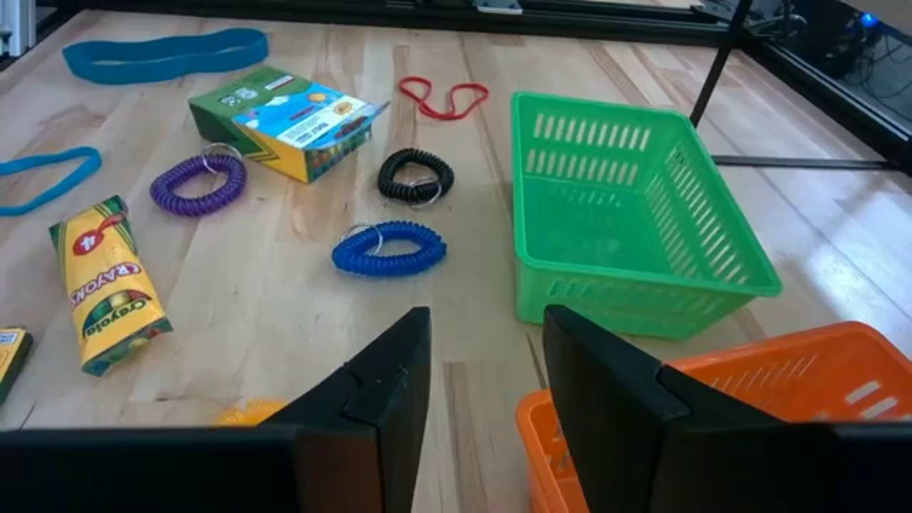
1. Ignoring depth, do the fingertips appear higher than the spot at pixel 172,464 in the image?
yes
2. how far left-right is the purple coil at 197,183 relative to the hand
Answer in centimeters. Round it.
left by 17
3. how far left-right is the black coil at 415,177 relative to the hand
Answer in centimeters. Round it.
left by 4
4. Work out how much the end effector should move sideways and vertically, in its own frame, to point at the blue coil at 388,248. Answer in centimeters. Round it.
left by 5 and down by 3
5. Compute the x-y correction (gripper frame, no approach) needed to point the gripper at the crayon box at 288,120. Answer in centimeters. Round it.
left by 12 and up by 3
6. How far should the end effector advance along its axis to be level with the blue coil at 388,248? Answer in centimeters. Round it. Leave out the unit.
15
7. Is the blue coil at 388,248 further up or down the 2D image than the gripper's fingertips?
up
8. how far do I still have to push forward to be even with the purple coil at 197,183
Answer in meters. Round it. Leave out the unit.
0.19
